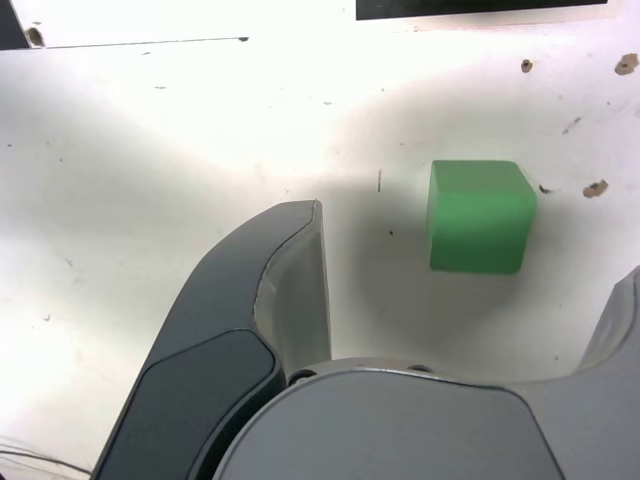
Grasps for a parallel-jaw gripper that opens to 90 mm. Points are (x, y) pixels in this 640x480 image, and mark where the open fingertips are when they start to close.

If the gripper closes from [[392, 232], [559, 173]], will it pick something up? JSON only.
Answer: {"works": true}

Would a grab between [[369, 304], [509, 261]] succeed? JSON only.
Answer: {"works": false, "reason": "slips"}

